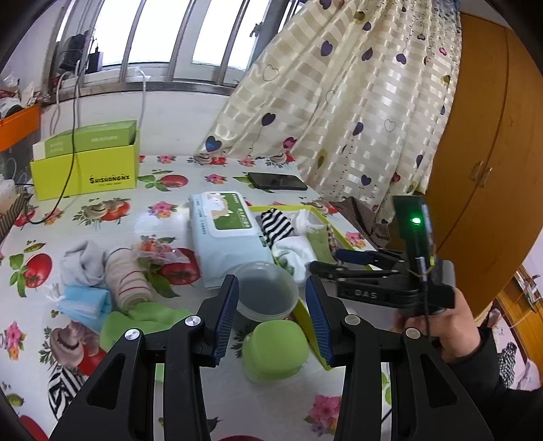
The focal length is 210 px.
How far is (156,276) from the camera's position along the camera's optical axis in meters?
0.236

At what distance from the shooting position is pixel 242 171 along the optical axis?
56.9cm

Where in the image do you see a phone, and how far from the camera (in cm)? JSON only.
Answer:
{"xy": [276, 181], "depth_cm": 55.3}

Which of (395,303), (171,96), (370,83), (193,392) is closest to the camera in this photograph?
(193,392)

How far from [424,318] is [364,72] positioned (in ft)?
2.260

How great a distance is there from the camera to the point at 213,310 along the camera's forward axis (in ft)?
0.280

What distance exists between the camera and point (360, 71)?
1.588 ft

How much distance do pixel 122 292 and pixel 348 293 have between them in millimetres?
225

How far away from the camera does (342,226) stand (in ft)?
1.521

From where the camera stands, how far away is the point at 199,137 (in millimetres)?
535

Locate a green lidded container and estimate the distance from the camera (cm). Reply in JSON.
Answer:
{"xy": [274, 348], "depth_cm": 15.0}

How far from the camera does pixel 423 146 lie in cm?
68.5

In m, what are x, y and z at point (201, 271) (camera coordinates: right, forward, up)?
(-0.078, 0.224, -0.049)

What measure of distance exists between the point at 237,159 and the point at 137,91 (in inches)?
14.90

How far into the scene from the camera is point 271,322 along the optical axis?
16.9 cm

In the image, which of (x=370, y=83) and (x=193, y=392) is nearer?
(x=193, y=392)

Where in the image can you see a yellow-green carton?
(85, 170)

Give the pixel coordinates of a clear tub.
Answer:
(266,291)

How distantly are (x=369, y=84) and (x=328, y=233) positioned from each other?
52.2 centimetres

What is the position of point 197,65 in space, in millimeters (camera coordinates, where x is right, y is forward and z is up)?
(-217, 455, 486)

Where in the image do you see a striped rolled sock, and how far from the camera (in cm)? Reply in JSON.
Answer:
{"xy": [126, 277], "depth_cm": 17.3}

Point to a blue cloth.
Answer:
(85, 302)

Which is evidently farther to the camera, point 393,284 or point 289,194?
point 289,194
